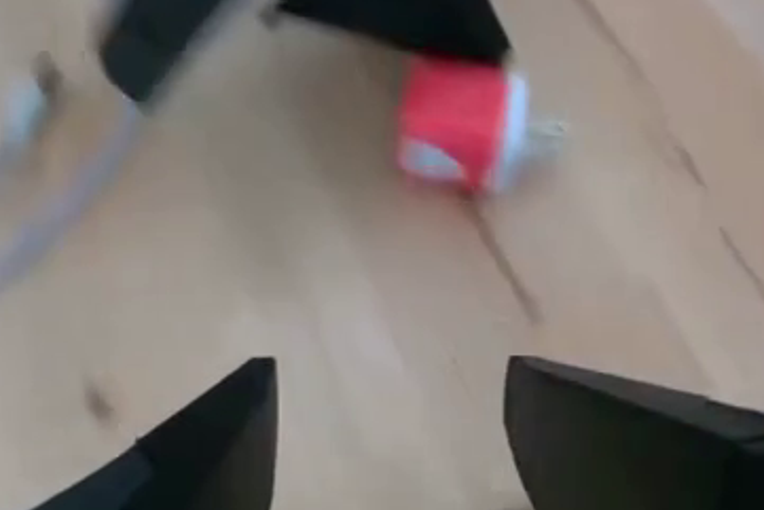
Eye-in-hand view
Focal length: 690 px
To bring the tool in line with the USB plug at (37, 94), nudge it left.
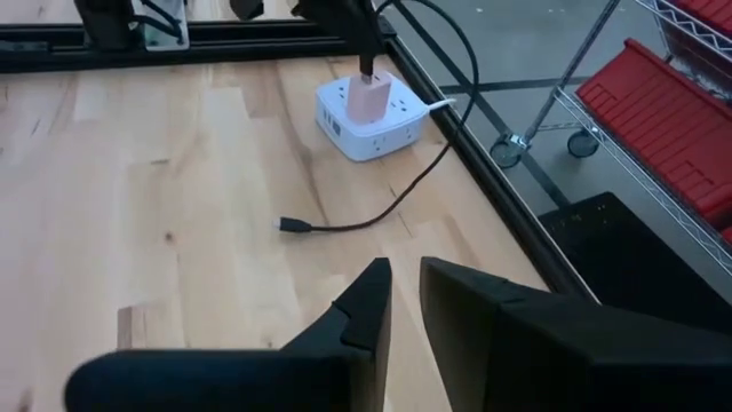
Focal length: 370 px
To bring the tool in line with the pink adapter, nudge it left.
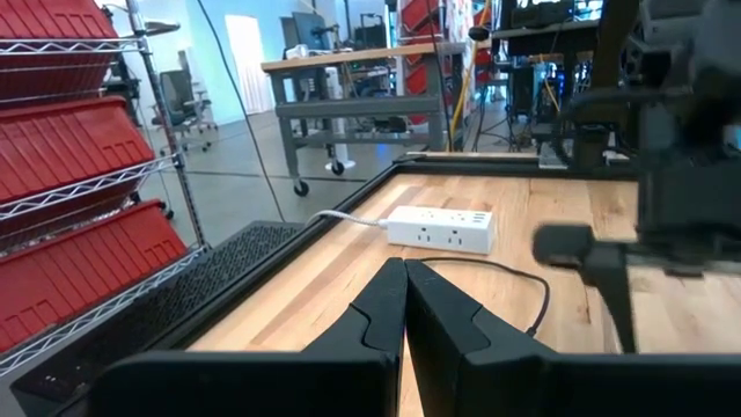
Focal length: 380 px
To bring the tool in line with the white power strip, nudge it right.
